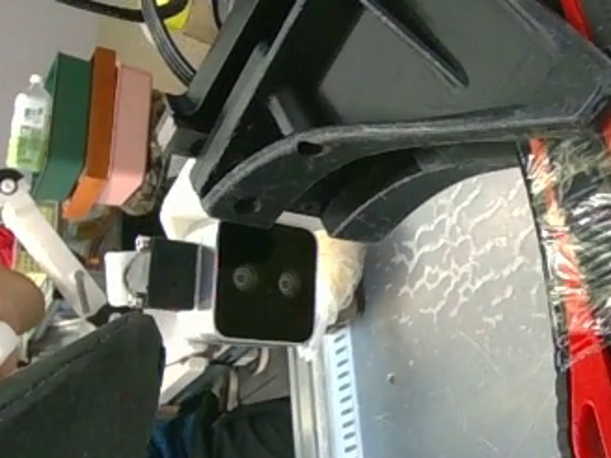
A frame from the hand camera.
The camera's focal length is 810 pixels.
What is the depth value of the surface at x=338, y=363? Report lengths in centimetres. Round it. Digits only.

74

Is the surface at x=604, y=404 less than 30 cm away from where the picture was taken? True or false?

true

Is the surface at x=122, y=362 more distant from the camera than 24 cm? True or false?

false

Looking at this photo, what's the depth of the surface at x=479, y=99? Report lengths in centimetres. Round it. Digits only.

17

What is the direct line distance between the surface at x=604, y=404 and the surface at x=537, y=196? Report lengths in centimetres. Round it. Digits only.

4

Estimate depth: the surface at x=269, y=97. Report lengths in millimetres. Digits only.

215

